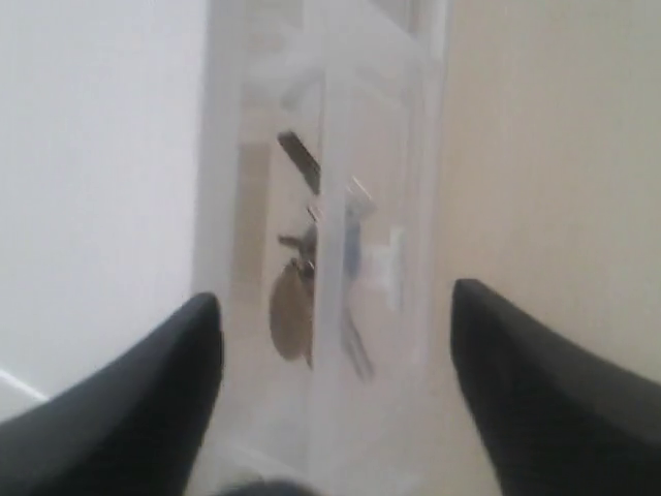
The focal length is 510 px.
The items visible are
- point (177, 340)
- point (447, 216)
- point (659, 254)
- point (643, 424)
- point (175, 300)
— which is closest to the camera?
point (643, 424)

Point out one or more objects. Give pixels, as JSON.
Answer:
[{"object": "keys", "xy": [291, 315]}, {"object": "white tab handle", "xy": [392, 271]}]

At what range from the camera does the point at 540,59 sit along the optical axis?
0.341 metres

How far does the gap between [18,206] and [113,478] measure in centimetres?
23.6

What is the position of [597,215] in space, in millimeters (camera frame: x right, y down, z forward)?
(164, -6, 313)

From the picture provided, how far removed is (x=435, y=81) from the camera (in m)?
0.382

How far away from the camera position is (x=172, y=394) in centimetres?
9.3

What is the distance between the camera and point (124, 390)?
8.2 cm

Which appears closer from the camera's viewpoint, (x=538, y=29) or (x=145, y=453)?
(x=145, y=453)

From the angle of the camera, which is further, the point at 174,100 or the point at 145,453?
the point at 174,100

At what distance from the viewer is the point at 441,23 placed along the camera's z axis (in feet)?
1.255

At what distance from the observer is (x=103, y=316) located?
212 mm

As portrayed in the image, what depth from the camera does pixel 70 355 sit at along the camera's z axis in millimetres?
223

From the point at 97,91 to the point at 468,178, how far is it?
0.245 meters

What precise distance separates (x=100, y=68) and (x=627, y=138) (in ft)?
0.956

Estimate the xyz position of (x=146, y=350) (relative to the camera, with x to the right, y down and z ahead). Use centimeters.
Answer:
(-3.5, 2.4, 9.7)

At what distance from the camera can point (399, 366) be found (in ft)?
1.227

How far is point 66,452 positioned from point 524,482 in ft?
0.210
